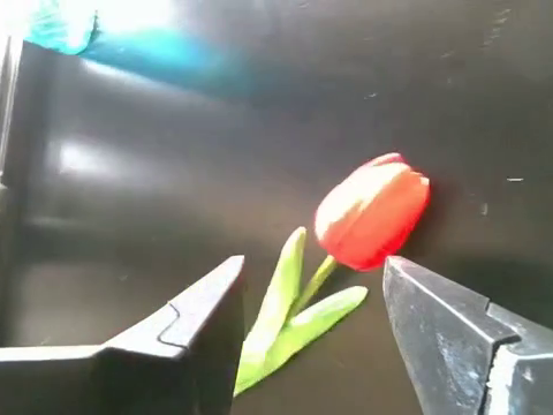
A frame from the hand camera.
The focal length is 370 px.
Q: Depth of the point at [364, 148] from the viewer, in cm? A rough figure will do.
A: 17 cm or so.
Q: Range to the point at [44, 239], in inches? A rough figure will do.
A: Estimated at 15 in.
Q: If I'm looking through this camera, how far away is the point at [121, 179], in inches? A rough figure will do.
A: The point at [121, 179] sits about 11 in away.
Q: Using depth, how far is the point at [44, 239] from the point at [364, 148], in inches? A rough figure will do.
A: Just about 14 in.
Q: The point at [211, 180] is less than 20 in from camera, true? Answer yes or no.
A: Yes.
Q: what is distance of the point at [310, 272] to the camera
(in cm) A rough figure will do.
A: Roughly 18 cm from the viewpoint.
